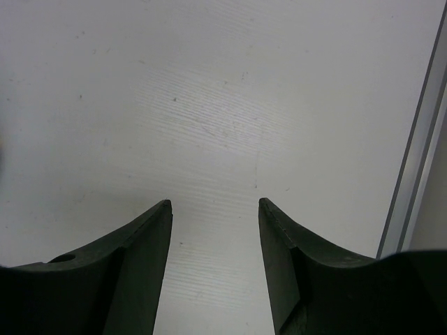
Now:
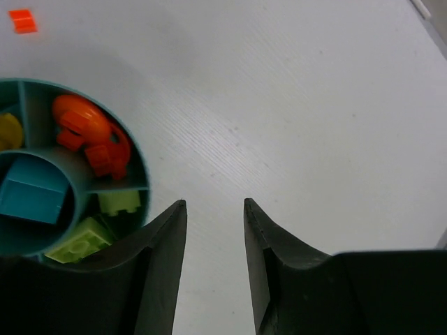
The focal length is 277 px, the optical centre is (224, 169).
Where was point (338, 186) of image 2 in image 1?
[249, 53]
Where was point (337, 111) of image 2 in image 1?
out of view
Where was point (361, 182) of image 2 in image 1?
[279, 37]
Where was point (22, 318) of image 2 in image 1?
on the gripper
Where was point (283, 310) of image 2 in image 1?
on the gripper
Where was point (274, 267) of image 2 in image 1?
on the gripper
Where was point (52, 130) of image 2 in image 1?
out of view
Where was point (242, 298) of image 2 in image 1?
[183, 223]
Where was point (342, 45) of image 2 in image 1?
out of view
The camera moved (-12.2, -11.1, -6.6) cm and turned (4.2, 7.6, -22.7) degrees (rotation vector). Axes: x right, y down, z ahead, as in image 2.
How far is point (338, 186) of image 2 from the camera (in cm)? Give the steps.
In image 1: (249, 53)
Lens distortion: small
Corrected for the turn = (249, 53) rotated by (-4.2, -7.6, 22.7) degrees = (250, 88)
Shift in y = 88 - 186 = -98 px
Pixels from centre = 88 - 169 = -81 px
Depth = (focal length · move down - pixels from centre · move ahead) / shift = (277 · (-11.1) - (-81) · (-6.6)) / (-98) = (-3074.7 - 534.6) / (-98) = -3609.3 / (-98) = 36.8 cm
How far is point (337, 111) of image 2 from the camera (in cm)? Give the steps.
In image 1: out of view, so can't triangulate
Depth by eye ≈ 35.2 cm
